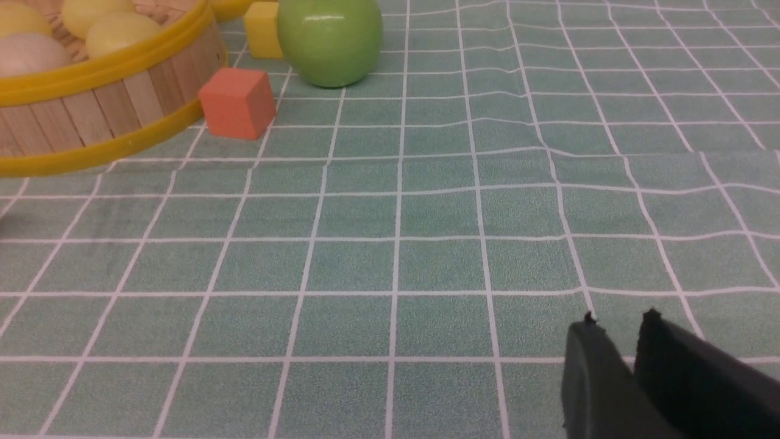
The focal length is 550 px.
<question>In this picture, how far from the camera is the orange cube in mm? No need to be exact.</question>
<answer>about 381 mm</answer>
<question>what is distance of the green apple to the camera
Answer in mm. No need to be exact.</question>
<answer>about 413 mm</answer>
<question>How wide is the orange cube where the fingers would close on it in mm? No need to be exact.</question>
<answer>about 52 mm</answer>
